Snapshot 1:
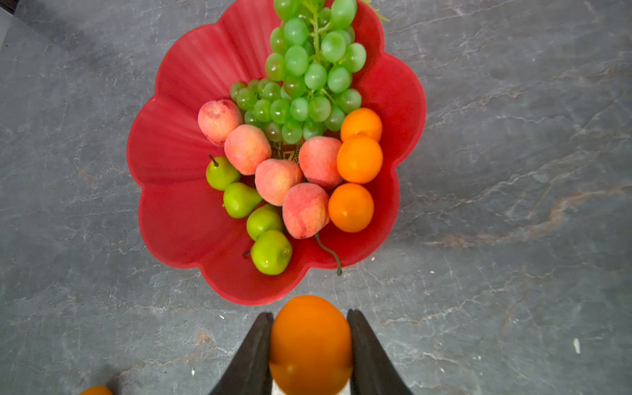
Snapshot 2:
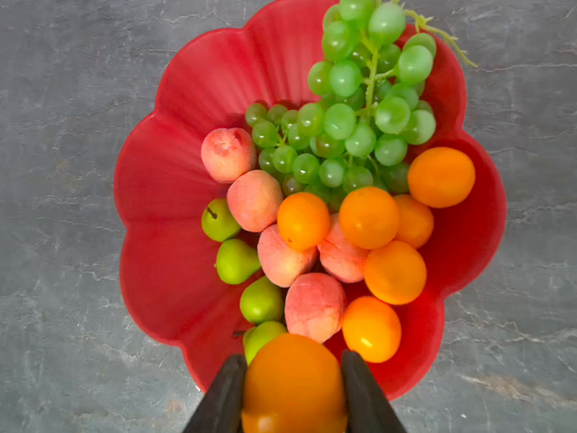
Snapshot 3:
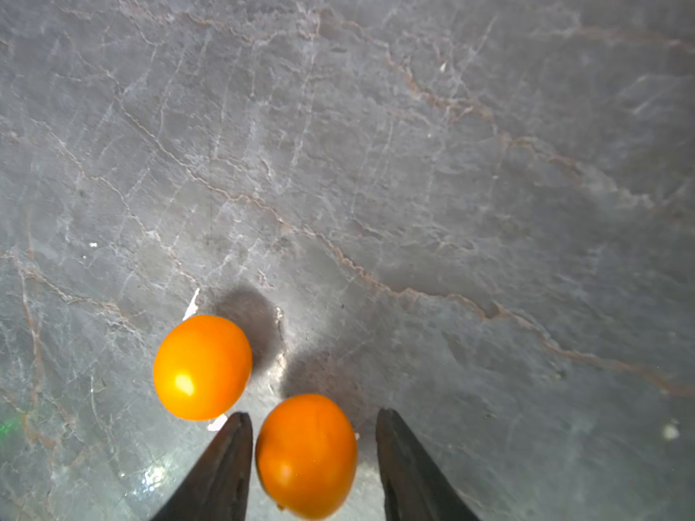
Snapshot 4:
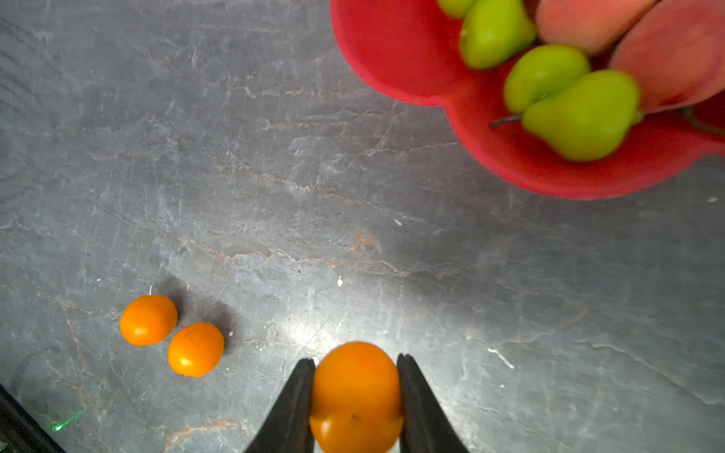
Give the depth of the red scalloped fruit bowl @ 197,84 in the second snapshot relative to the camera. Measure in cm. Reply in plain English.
The red scalloped fruit bowl @ 197,84 in the second snapshot appears at a camera distance of 22.2 cm.
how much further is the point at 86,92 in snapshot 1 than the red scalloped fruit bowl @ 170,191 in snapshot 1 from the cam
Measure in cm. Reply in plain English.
The extra depth of the point at 86,92 in snapshot 1 over the red scalloped fruit bowl @ 170,191 in snapshot 1 is 10.4 cm.
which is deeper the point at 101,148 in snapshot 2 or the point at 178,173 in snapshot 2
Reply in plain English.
Measured from the camera, the farther of the point at 101,148 in snapshot 2 and the point at 178,173 in snapshot 2 is the point at 101,148 in snapshot 2.
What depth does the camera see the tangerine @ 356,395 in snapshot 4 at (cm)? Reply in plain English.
Measured from the camera, the tangerine @ 356,395 in snapshot 4 is 7.5 cm away.
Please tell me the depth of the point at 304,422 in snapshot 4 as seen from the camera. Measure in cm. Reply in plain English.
The point at 304,422 in snapshot 4 sits 7.3 cm from the camera.
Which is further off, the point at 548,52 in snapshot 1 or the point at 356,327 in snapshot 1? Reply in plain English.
Out of the point at 548,52 in snapshot 1 and the point at 356,327 in snapshot 1, the one further from the camera is the point at 548,52 in snapshot 1.
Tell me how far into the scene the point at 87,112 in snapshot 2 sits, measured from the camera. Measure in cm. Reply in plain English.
The picture puts the point at 87,112 in snapshot 2 at a depth of 30.7 cm.
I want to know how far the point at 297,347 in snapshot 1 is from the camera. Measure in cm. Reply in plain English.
In camera coordinates, the point at 297,347 in snapshot 1 has a depth of 7.3 cm.
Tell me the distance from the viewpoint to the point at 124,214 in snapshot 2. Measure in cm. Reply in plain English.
Along the camera's viewing axis, the point at 124,214 in snapshot 2 is 21.3 cm out.
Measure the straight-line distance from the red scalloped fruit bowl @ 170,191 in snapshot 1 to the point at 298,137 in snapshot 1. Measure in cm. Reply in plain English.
The Euclidean distance from the red scalloped fruit bowl @ 170,191 in snapshot 1 to the point at 298,137 in snapshot 1 measures 12.9 cm.
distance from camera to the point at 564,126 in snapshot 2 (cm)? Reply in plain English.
The z-distance from the camera to the point at 564,126 in snapshot 2 is 18.5 cm.
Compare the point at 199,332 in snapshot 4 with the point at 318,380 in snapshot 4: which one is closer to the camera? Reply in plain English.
When the point at 199,332 in snapshot 4 and the point at 318,380 in snapshot 4 are compared by distance to the camera, the closer is the point at 318,380 in snapshot 4.
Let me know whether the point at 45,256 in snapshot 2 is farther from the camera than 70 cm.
No.
